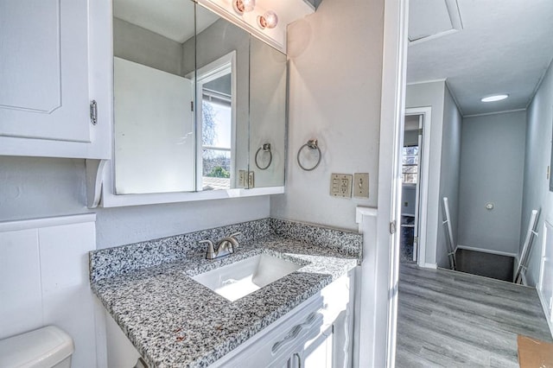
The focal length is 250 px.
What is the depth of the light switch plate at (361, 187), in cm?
129.0
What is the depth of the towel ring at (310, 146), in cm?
144.0
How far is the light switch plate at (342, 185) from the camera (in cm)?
135.1
